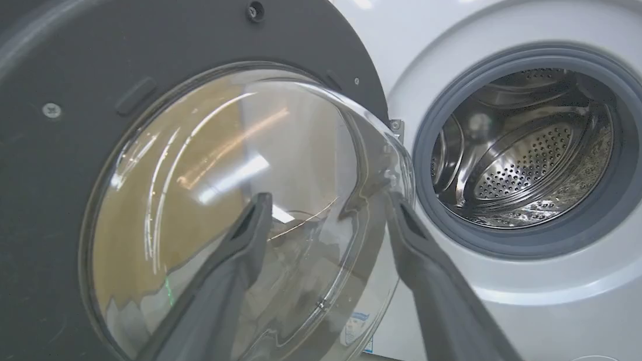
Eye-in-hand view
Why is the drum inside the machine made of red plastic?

It isn't; it's shiny silver metal.

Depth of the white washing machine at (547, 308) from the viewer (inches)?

17.9

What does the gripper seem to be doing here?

Opening or closing the washer door.

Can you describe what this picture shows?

A close view of a white front-loading machine with its round glass door swung open, showing a shiny metal drum, with two dark gripper fingers in front.

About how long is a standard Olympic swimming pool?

An Olympic swimming pool is 50 metres long.

